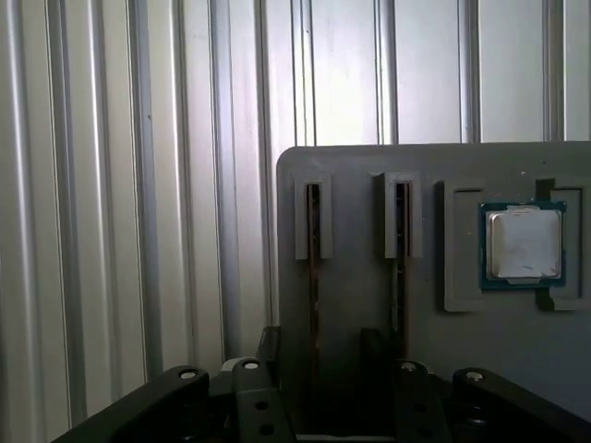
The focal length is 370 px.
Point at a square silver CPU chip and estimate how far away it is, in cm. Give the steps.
Location: (524, 234)
Edges: (524, 205), (524, 282)
Apparent size = 282 - 205 = 77 px
True size ~ 3.3 cm
Distance from the camera = focal length * true size / apparent size = 370 * 3.3 / 77 = 15.9 cm
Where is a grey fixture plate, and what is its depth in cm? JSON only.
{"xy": [510, 332], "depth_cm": 16.8}
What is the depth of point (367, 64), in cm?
17.2
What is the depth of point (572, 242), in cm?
15.6
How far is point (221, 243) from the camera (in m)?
0.18
